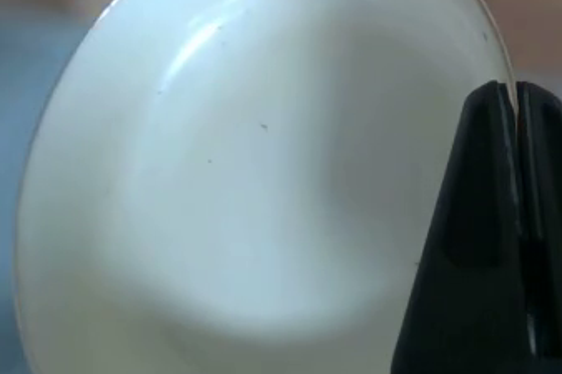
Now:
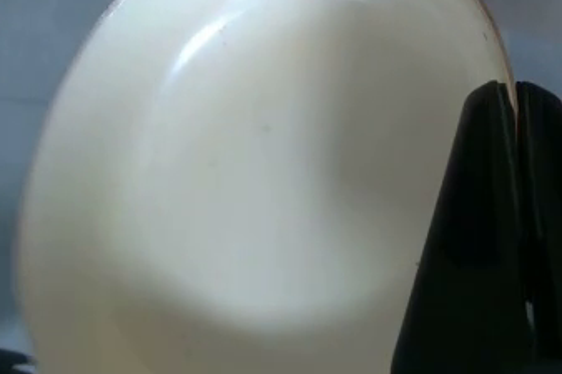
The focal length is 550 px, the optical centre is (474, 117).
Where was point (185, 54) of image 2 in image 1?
moved
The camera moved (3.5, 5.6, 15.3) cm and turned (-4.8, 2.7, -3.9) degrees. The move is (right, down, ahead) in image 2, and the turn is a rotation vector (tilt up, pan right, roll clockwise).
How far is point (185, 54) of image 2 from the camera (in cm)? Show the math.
In image 1: it moved, so can't triangulate
Depth by eye ≈ 18.9 cm
